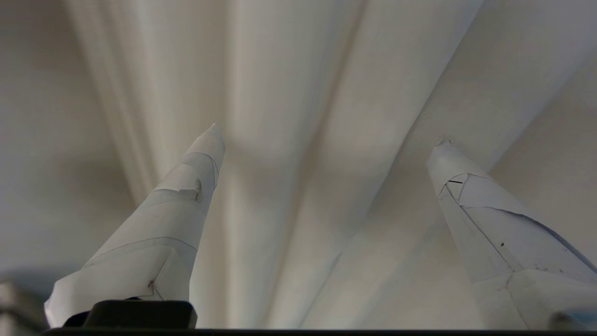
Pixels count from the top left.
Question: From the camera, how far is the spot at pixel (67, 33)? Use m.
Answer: 0.457

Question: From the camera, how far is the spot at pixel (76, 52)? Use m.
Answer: 0.474

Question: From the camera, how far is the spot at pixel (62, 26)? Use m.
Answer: 0.455

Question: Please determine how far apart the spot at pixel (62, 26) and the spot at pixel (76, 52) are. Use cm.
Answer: 3.8

